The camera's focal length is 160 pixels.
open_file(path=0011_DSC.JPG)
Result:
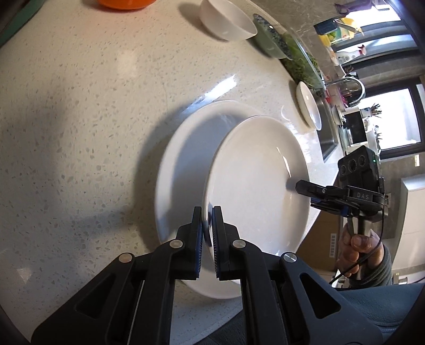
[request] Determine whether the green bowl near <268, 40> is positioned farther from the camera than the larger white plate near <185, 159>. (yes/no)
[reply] yes
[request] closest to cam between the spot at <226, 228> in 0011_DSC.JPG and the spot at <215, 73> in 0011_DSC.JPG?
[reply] I'd say the spot at <226, 228> in 0011_DSC.JPG.
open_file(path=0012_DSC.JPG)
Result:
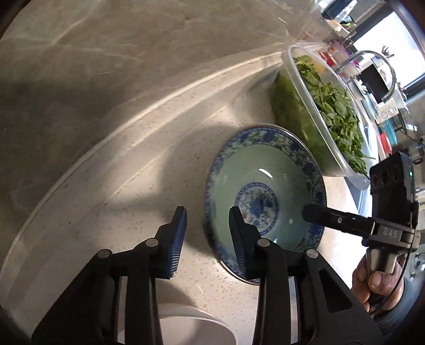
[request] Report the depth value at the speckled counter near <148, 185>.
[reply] Maybe 16.5 cm.
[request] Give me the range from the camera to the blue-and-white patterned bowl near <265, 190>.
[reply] The blue-and-white patterned bowl near <265, 190> sits about 19.4 cm away.
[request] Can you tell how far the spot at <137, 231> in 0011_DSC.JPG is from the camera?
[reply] 12.8 cm from the camera.
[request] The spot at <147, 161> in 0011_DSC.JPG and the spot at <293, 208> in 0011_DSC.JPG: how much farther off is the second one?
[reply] Looks like 6.9 cm.
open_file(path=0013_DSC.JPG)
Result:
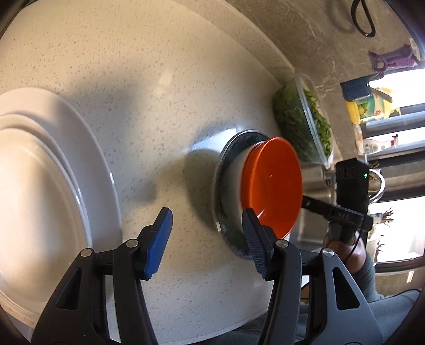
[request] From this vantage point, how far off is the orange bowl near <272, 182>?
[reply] That's 20.4 cm.
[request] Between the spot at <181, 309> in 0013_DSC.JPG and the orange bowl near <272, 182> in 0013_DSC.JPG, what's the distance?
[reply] Around 20.2 cm, point to point.
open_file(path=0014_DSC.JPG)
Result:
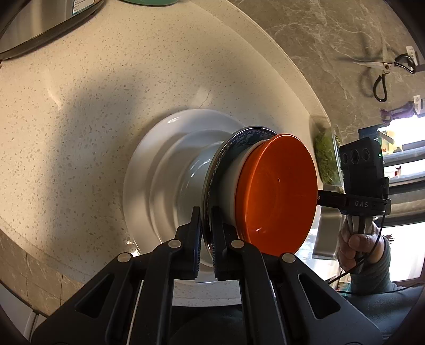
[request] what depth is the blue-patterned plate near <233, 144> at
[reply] Its depth is about 14.6 cm.
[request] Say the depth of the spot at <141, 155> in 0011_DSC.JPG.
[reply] 14.1 cm or so.
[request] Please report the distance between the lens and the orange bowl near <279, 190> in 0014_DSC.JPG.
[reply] Estimated at 19.5 cm.
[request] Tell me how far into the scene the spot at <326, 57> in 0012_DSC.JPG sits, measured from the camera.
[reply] Roughly 57.2 cm.
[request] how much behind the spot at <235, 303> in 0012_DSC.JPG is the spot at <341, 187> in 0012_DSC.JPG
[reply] That's about 13.5 cm.
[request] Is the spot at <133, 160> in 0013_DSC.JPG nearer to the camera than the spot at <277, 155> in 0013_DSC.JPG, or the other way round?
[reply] That would be the spot at <133, 160> in 0013_DSC.JPG.
